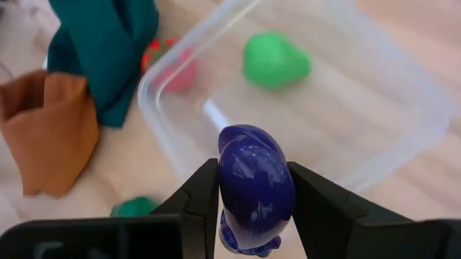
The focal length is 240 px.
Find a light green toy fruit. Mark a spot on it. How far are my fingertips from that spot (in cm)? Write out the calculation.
Where the fingertips would meet: at (252, 172), depth ≈ 10.9 cm
Light green toy fruit: at (276, 61), depth ≈ 19.7 cm
Ahead = object depth − fingertip depth = 19.7 − 10.9 = 8.8 cm
Right of the fingertips ≈ 2.8 cm
Down from the fingertips ≈ -7.8 cm
Straight-line distance = √(ahead² + right² + down²) = √(8.8² + 2.8² + (-7.8)²) = 12.1 cm
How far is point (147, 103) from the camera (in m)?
0.21
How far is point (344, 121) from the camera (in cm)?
21.6
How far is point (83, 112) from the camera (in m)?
0.27
